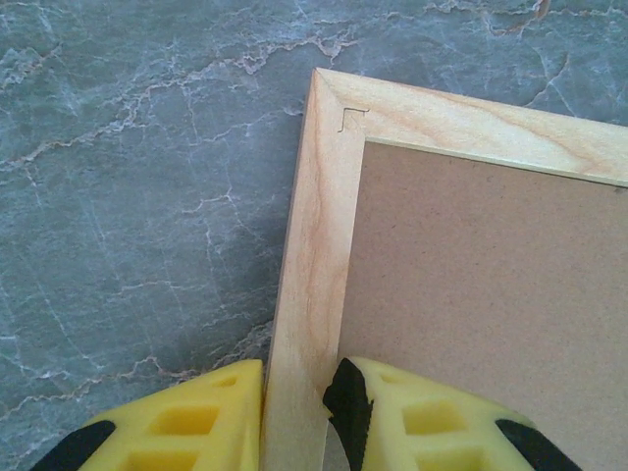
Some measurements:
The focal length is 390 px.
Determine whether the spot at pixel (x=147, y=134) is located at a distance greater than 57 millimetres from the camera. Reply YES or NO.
YES
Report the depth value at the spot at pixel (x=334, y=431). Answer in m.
Depth: 0.100 metres.
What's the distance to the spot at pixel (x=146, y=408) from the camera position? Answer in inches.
Depth: 2.7 inches.
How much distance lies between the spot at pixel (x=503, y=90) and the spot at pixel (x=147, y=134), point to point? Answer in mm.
They're about 104 millimetres apart.
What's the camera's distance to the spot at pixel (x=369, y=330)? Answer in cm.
10.4 centimetres.
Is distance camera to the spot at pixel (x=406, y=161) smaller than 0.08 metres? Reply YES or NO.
NO
